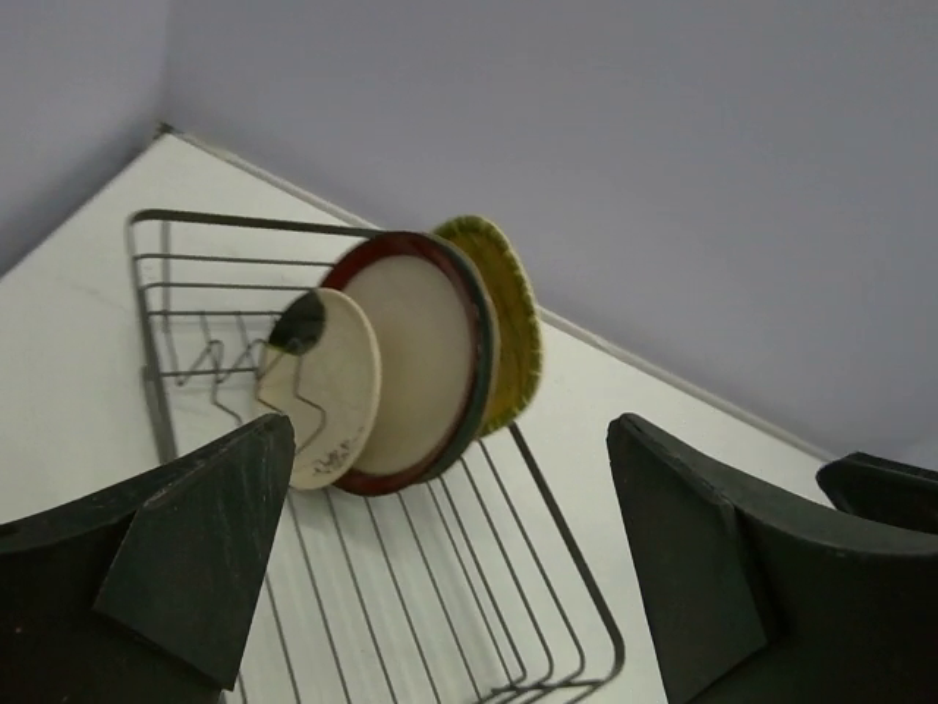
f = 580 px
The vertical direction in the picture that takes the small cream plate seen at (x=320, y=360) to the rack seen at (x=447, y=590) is down.
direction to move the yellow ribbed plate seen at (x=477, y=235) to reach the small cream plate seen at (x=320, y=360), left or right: left
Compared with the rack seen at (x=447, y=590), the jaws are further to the right in the image.
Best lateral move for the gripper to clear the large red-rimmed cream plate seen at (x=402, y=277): right.
